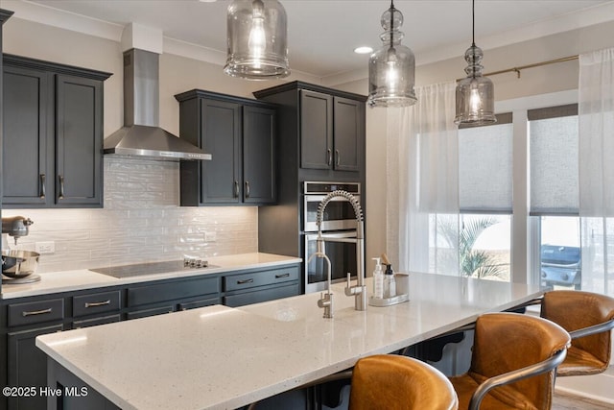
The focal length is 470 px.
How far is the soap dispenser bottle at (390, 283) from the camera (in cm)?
236.9
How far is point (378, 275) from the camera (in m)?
2.350
